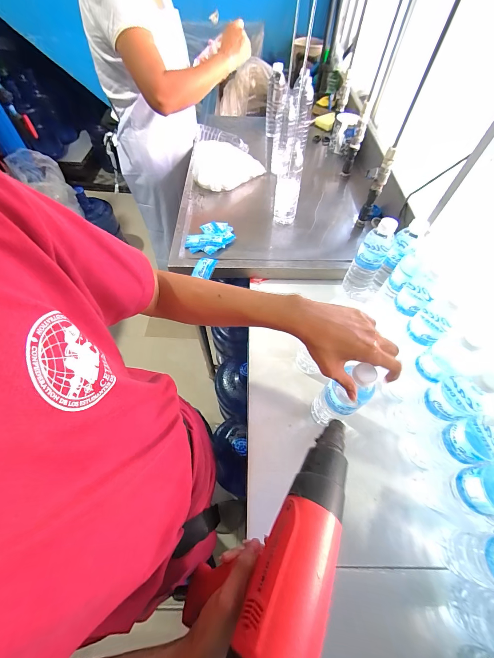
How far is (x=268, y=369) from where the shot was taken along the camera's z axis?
57.4 cm

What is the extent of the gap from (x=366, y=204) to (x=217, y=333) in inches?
28.90

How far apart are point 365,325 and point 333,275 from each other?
15.52 inches

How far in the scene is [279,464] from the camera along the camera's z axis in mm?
479

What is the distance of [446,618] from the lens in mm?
379

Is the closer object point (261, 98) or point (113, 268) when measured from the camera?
point (113, 268)

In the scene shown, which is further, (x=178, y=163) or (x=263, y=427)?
(x=178, y=163)

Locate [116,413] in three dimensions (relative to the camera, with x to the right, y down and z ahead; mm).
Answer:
(-123, 79, 251)

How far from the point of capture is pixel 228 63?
2.498 ft

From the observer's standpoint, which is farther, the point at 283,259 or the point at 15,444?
the point at 283,259

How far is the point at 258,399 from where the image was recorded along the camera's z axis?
538 mm

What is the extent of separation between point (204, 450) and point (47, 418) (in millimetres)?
305

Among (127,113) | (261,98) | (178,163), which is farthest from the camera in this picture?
(261,98)

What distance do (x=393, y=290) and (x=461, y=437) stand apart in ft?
1.007

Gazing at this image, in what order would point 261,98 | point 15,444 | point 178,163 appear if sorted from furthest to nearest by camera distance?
point 261,98, point 178,163, point 15,444

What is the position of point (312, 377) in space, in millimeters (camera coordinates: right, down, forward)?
(138, 102, 565)

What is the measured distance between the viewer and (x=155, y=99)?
73.8 cm

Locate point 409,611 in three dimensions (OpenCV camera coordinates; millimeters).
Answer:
(233, 406, 383)

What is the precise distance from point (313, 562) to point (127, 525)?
0.589ft

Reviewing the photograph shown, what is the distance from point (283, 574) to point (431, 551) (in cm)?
33.2

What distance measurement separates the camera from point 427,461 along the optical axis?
47.7 cm

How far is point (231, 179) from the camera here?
840mm

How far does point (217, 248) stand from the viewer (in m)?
0.706
